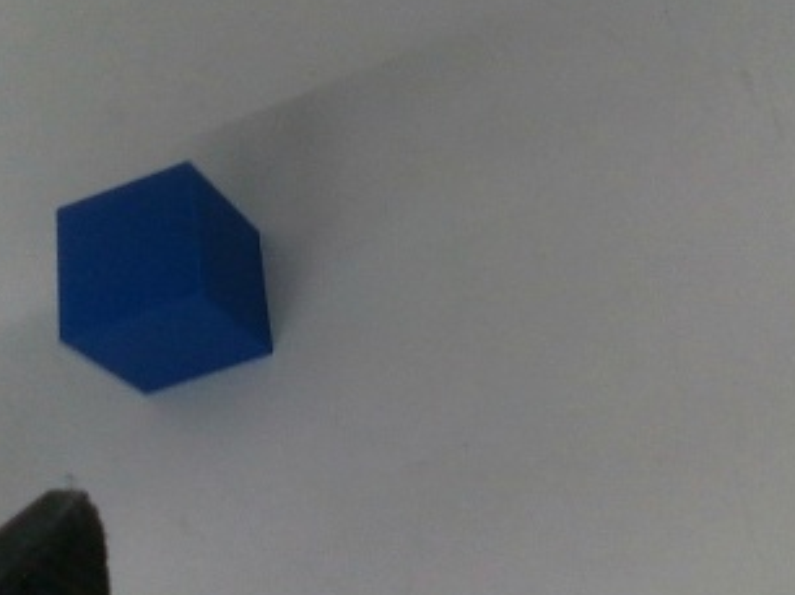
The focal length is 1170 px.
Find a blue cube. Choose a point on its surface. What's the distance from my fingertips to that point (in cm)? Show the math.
Where the fingertips would meet: pixel (466, 581), depth: about 11.9 cm
Blue cube: pixel (164, 279), depth: about 36.9 cm
Ahead = object depth - fingertip depth = 36.9 - 11.9 = 25.0 cm
Right of the fingertips: about -8.1 cm
Down from the fingertips: about -2.8 cm
Straight-line distance = sqrt(ahead^2 + right^2 + down^2) = sqrt(25.0^2 + (-8.1)^2 + (-2.8)^2) = 26.4 cm
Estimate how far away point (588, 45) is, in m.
0.417
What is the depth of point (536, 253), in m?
0.388
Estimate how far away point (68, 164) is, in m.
0.485
